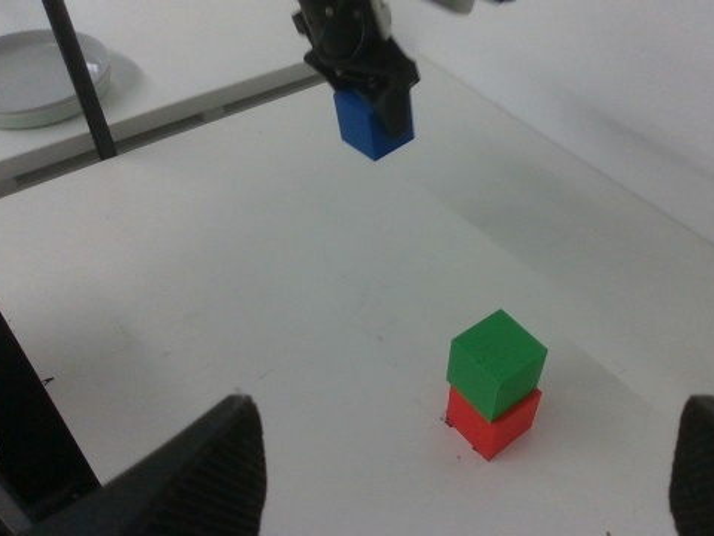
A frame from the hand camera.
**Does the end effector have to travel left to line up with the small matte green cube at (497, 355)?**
No

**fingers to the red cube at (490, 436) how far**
Around 40.2 centimetres to the red cube at (490, 436).

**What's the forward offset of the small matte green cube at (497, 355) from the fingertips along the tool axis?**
Approx. 31.9 centimetres.

